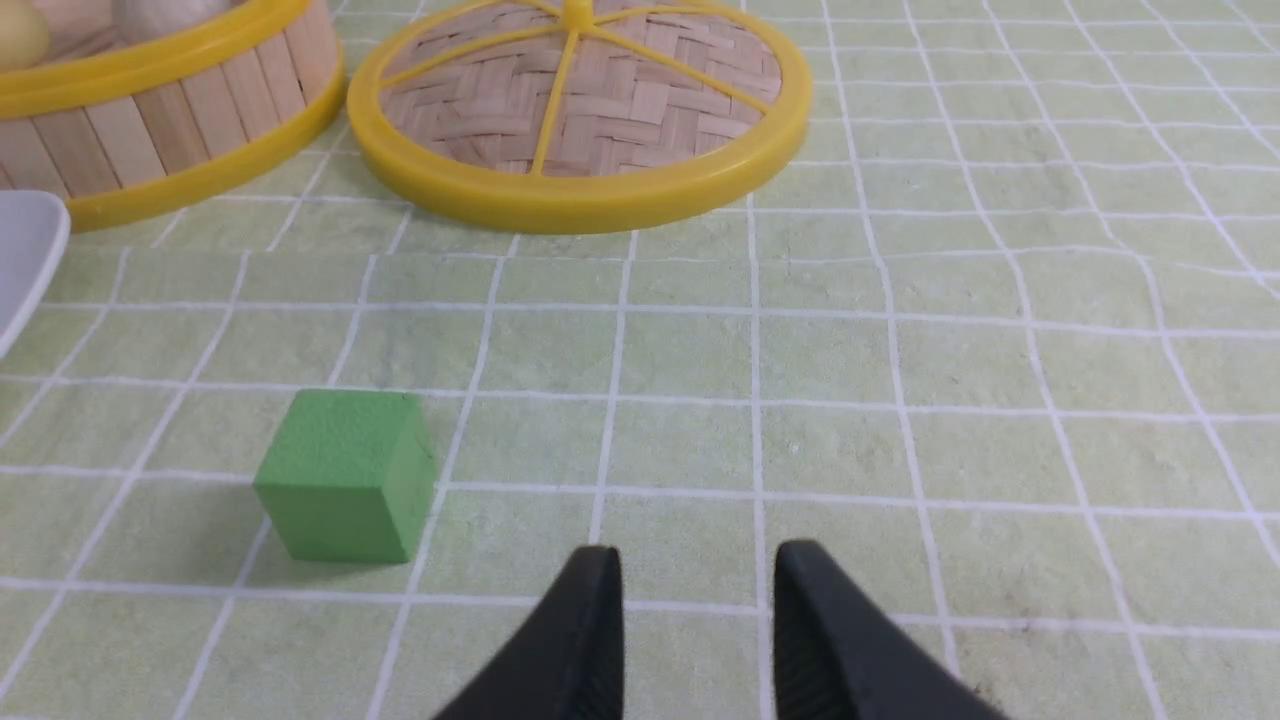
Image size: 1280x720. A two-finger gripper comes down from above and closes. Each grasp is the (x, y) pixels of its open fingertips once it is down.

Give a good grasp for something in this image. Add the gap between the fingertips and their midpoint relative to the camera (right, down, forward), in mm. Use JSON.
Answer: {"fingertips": [[222, 501], [497, 499]], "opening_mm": 79, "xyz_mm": [-85, 35, 260]}

